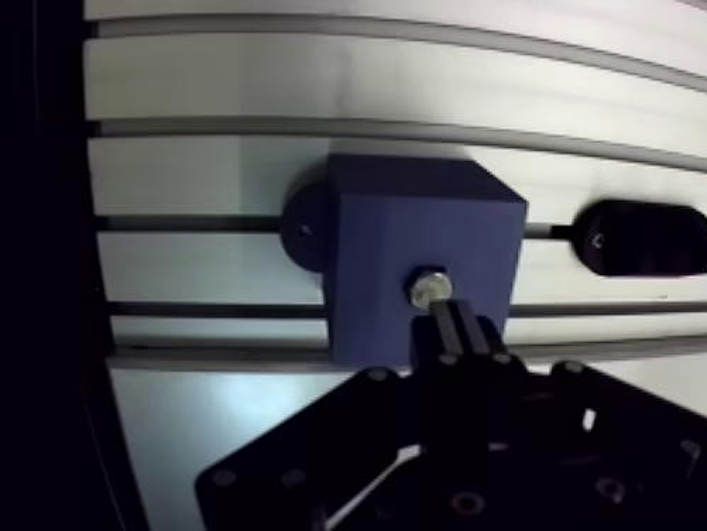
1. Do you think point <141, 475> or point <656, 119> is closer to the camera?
point <656, 119>
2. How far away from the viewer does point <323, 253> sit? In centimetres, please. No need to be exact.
approx. 27 centimetres
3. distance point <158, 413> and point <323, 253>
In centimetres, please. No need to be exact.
approx. 14 centimetres
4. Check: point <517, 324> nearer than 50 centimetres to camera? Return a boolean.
true
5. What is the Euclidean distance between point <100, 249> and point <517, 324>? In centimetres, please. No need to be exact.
approx. 24 centimetres
